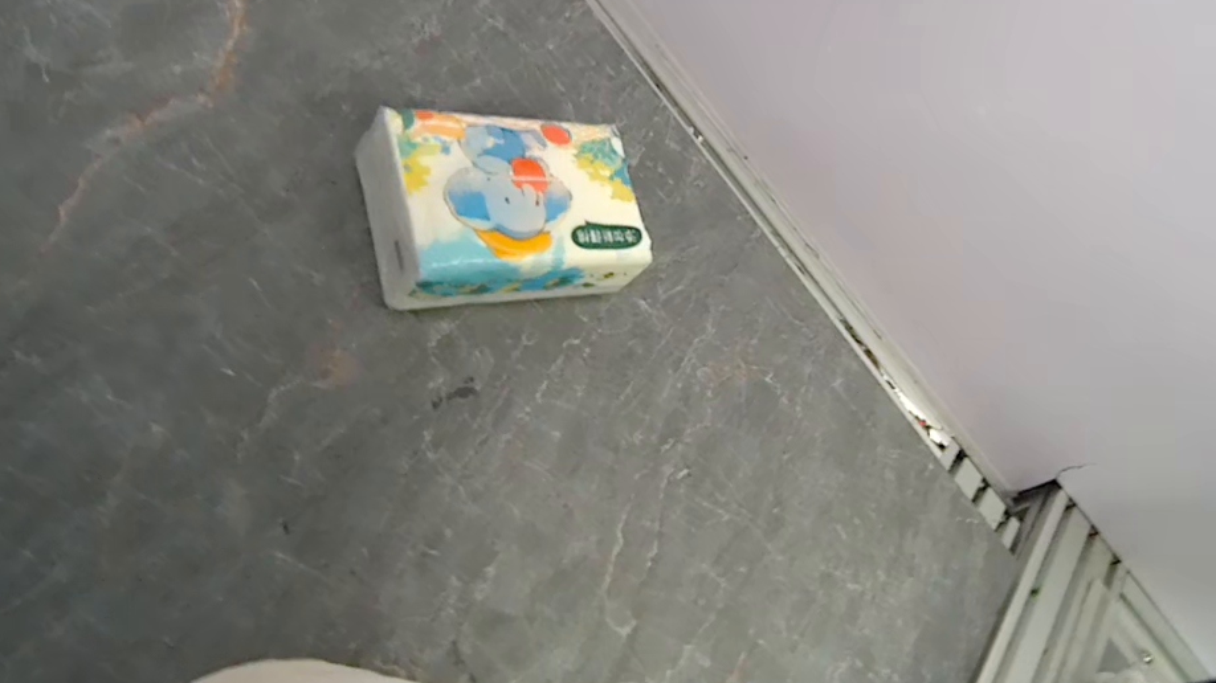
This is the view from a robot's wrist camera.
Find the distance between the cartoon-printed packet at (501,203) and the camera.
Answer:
~0.467 meters.
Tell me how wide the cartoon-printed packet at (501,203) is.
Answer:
~0.092 meters.
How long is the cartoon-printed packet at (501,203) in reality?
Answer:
~0.142 meters.
